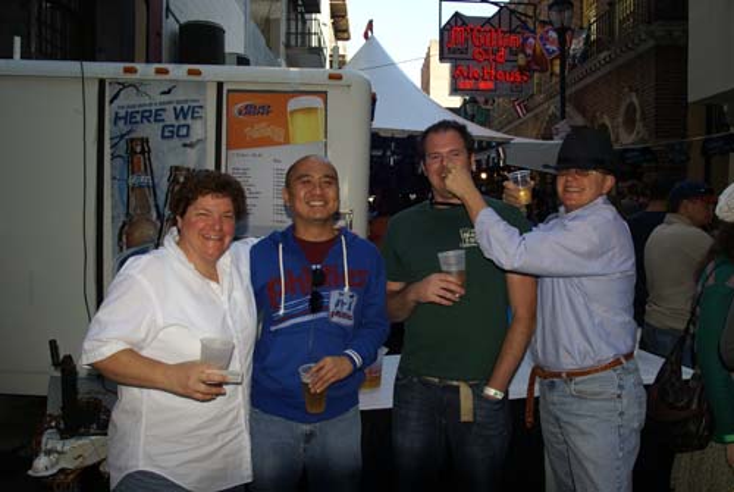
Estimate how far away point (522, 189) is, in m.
2.127
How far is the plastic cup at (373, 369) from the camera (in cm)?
210.0
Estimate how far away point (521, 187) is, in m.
2.127
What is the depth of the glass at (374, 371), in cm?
210.0
